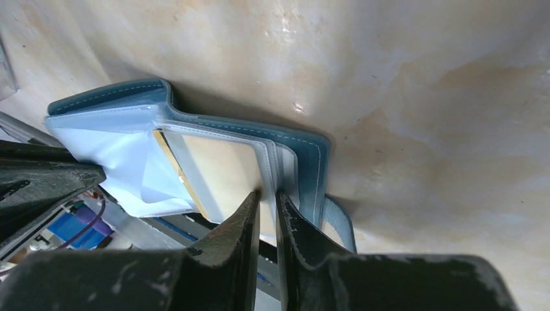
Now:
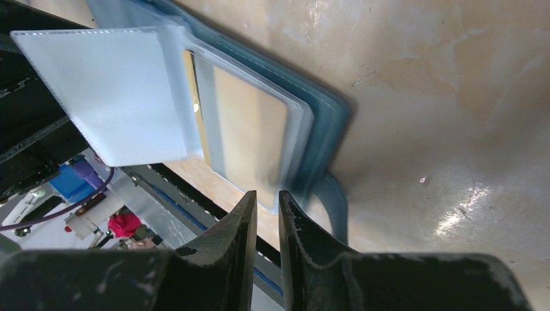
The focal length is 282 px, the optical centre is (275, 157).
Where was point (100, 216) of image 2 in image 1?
hidden
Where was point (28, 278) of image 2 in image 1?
on the gripper
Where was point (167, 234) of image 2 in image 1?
hidden
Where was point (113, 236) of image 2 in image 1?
hidden
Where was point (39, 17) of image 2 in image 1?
moved
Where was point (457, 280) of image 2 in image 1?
on the gripper
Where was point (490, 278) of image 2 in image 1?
on the gripper
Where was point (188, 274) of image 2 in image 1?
on the gripper
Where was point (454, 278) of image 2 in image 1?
on the gripper
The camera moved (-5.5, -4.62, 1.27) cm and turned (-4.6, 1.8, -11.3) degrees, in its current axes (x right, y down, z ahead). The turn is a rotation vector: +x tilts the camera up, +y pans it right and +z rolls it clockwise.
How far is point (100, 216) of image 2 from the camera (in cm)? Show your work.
Match in image 1: hidden, so can't triangulate
Estimated depth ≈ 93.0 cm
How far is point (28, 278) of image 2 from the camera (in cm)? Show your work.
Match in image 1: it moves with the camera, so can't triangulate
Estimated depth ≈ 3.1 cm
